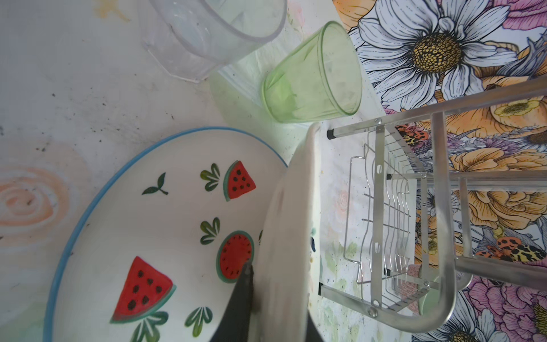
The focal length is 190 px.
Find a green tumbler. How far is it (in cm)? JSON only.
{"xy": [312, 87], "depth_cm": 17.4}
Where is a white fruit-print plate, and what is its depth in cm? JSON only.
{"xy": [164, 240], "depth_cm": 13.5}
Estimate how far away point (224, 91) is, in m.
0.20
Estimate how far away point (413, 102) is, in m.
0.54
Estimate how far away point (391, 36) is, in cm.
42.5
